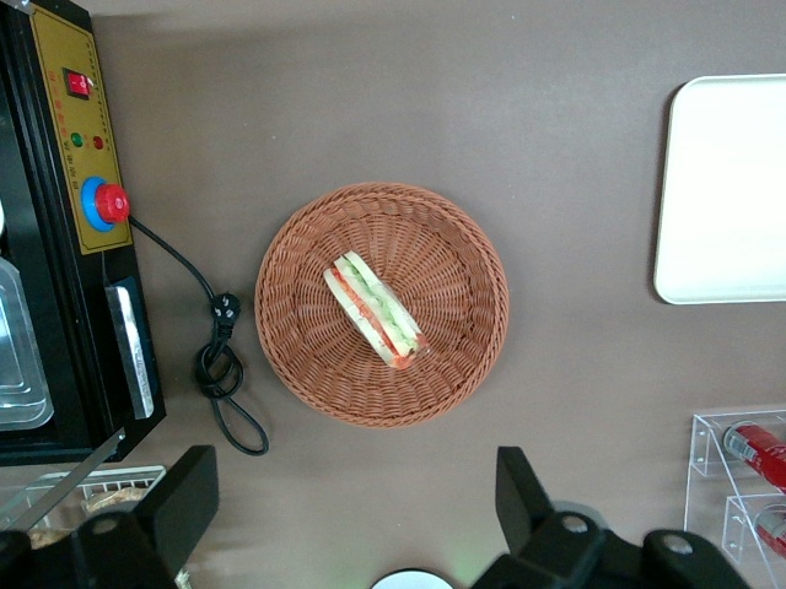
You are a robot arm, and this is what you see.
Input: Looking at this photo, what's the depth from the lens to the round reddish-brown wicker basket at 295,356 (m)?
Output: Depth: 0.588 m.
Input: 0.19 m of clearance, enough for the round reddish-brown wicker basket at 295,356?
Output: no
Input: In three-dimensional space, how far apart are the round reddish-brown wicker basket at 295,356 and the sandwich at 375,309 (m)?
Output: I'd say 0.140 m.
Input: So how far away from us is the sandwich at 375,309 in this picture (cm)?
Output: Roughly 51.2 cm from the viewpoint.
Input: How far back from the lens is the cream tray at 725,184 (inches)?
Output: Somewhere near 22.3 in.
